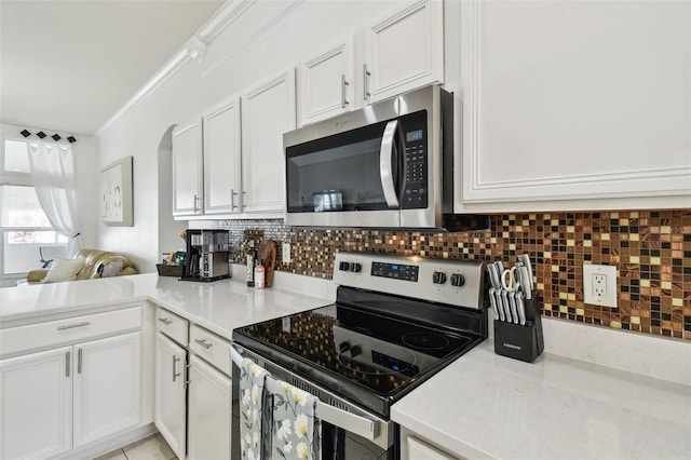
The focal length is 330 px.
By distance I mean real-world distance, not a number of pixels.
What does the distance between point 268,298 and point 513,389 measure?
1299 millimetres

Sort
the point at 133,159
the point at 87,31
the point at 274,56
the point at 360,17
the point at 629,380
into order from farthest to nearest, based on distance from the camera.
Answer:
the point at 133,159 → the point at 87,31 → the point at 274,56 → the point at 360,17 → the point at 629,380

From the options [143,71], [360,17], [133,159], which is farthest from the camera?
[133,159]

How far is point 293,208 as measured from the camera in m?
1.45

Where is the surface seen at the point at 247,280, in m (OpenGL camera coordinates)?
(-0.63, -0.32, -2.15)

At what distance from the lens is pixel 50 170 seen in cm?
494

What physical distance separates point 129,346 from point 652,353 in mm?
2313

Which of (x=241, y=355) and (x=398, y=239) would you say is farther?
(x=398, y=239)

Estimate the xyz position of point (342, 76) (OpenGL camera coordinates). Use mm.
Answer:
(-10, 594, -1287)

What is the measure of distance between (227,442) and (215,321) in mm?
465

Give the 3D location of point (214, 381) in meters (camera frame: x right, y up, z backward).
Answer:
(-0.55, -0.63, -1.39)

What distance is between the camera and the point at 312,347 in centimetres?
108

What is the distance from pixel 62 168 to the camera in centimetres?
503

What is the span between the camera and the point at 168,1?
2168 mm

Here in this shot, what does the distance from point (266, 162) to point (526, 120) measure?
122 centimetres

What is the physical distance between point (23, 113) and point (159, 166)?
2570 millimetres

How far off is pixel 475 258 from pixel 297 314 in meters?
0.77

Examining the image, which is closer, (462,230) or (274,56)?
(462,230)

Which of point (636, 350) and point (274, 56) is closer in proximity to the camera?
point (636, 350)

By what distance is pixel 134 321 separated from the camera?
192 cm

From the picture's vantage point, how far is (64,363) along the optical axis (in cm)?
172

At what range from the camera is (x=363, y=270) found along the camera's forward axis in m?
1.49

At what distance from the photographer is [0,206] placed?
4.64 metres
